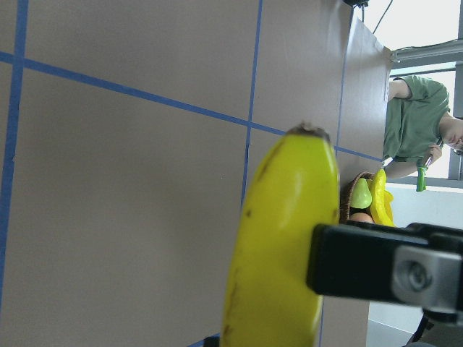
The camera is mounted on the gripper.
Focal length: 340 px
Q1. If the arm drove the camera straight at either of the banana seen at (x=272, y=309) or the green pear at the same speed, which would leave more time to stop before impact? Answer in JSON.
A1. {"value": "the green pear"}

Q2. Sweeping across the picture rightward, which of the green pear or the banana gets touched first? Answer in JSON.
A2. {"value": "the banana"}

Q3. After rotating the image 180 degrees, is the green pear on the right or left of the banana? Answer in JSON.
A3. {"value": "left"}

Q4. Considering only the banana and the green pear, is the banana in the foreground or the background? Answer in JSON.
A4. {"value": "the foreground"}

